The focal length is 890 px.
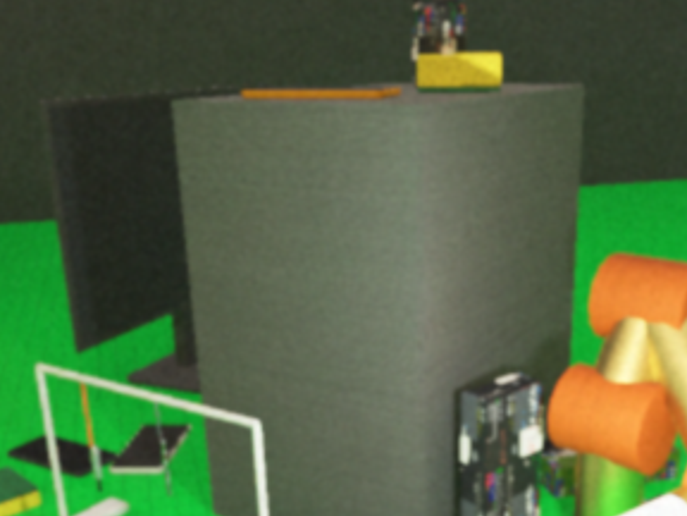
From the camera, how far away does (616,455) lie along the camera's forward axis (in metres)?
0.795

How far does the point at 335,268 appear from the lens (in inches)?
35.25

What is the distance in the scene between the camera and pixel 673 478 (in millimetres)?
1104

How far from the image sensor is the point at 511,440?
2.927 feet

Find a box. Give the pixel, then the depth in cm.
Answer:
(499, 471), 88.8 cm

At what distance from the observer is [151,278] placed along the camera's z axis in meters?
1.463

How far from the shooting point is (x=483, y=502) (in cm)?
88.8

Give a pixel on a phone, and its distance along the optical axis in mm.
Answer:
(67, 455), 1244 mm
